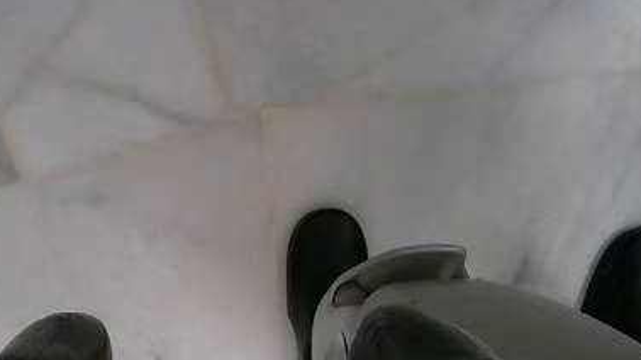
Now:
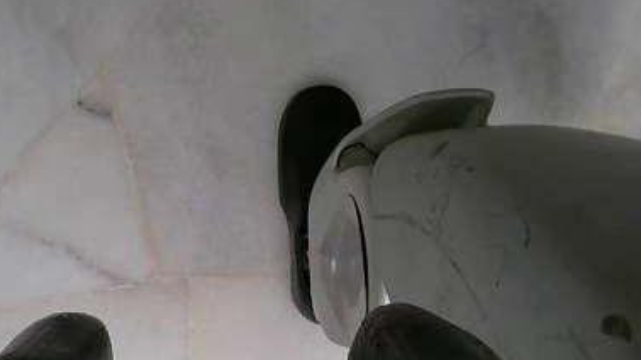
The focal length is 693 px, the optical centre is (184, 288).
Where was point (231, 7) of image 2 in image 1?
out of view
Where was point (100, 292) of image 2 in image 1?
[170, 138]
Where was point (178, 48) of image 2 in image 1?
out of view
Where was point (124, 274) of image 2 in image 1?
[194, 115]
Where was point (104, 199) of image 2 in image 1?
[167, 37]
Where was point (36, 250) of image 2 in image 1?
[100, 100]
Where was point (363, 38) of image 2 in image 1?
out of view
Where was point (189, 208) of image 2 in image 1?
[255, 36]
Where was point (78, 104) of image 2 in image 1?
out of view
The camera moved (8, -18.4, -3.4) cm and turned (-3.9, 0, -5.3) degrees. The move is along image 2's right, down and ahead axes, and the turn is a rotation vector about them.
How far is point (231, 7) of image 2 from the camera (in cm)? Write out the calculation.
Match in image 1: out of view, so can't triangulate
Estimated depth ~ 59.8 cm
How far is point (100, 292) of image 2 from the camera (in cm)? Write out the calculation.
Match in image 1: (170, 138)
Lens distortion: small
Corrected for the turn = (170, 138) rotated by (3.9, 0, 5.3) degrees = (186, 87)
Parallax in y = 87 - 292 = -205 px
Pixels from centre = 87 - 288 = -201 px
Depth = (focal length * move down - pixels from centre * move ahead) / parallax = (693 * (-18.4) - (-201) * (-3.4)) / (-205) = (-12751.2 - 683.4) / (-205) = -13434.6 / (-205) = 65.5 cm
